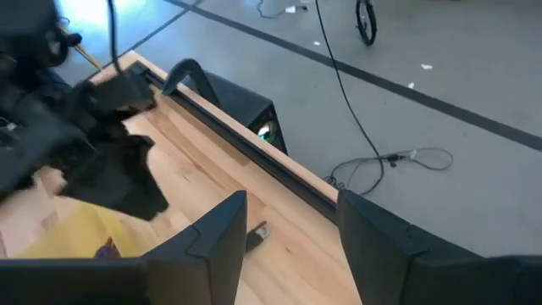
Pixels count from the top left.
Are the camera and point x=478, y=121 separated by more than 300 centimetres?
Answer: no
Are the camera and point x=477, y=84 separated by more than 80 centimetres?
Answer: yes
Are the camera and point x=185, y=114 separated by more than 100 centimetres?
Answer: no
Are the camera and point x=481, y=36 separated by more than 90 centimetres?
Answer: yes
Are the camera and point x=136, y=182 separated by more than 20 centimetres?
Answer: yes
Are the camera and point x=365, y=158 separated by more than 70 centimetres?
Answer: yes
